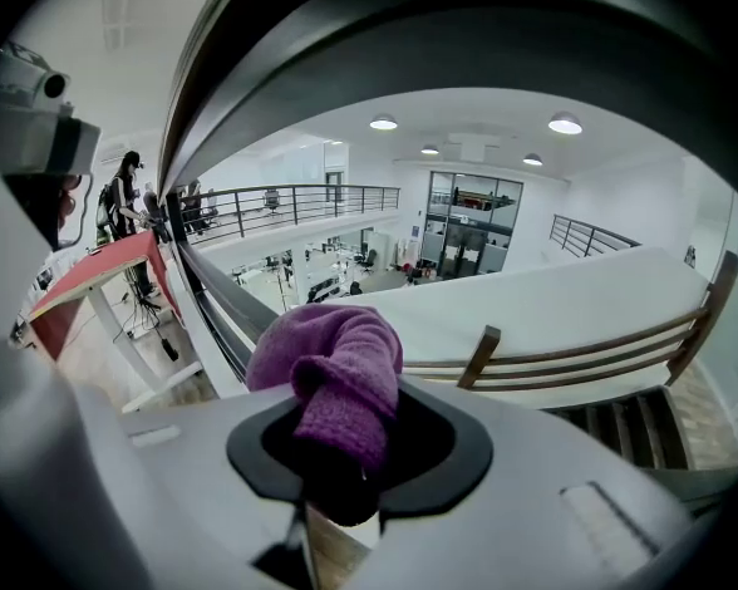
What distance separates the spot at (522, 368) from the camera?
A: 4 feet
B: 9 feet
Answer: A
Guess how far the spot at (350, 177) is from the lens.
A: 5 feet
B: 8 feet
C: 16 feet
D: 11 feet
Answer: C
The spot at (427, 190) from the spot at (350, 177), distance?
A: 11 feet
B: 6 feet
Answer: A
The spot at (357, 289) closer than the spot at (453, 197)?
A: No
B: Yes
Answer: B
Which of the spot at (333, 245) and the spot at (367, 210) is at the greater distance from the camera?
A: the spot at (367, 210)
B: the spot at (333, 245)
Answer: B
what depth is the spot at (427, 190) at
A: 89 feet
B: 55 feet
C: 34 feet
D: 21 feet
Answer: D
